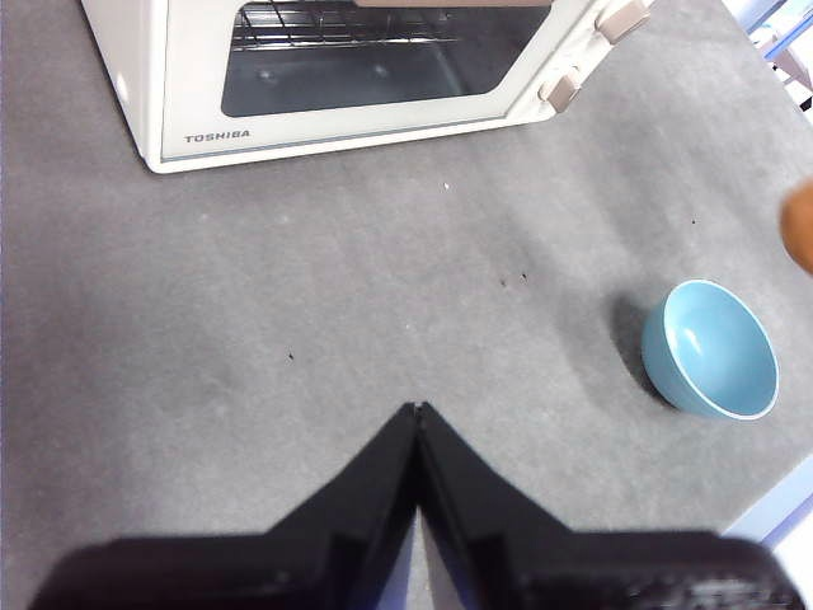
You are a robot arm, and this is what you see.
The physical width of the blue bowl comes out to 118 mm.
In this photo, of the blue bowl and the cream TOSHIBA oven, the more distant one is the blue bowl.
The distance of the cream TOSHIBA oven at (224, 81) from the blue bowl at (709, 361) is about 453 mm.
